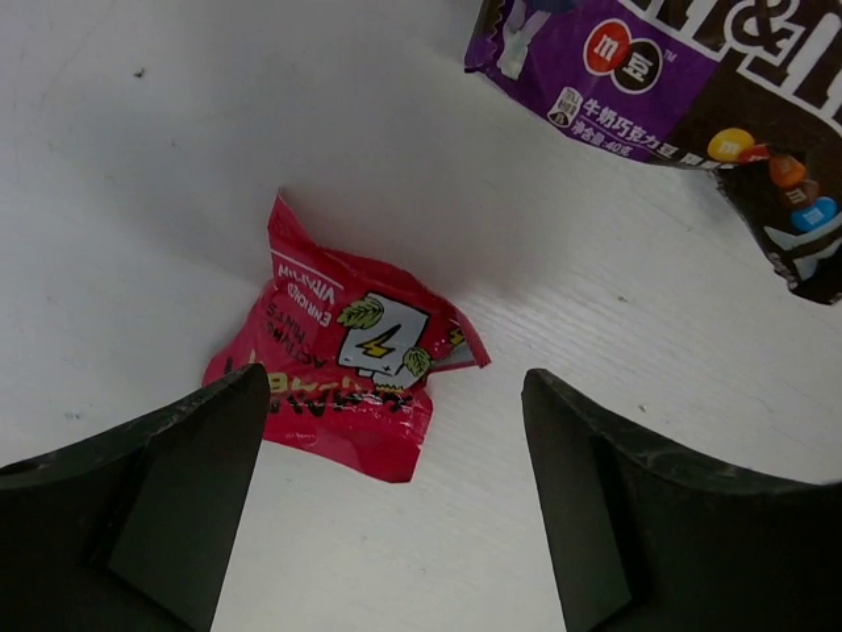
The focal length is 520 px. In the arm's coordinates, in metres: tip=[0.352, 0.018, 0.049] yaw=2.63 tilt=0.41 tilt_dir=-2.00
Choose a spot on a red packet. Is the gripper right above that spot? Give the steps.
Red packet: pixel (345, 357)
Spot straight below the gripper: (395, 359)
Error right in the picture ≈ -0.015 m
Error up in the picture ≈ 0.001 m
Picture right, in the arm's axes = (cos(yaw), sin(yaw)) = (cos(2.63), sin(2.63)) = (-0.872, 0.490)
Picture up, in the arm's axes = (-sin(yaw), cos(yaw)) = (-0.490, -0.872)
Move = error right · picture right + error up · picture up = -0.015 · (-0.872, 0.490) + 0.001 · (-0.490, -0.872) = (0.013, -0.008) m
Goal = tip + move = (0.352, 0.018) + (0.013, -0.008) = (0.365, 0.010) m
Length of the move = √(0.013² + (-0.008)²) = 0.015 m
Lined up (within 0.02 m)? 0.015 < 0.02, so yes
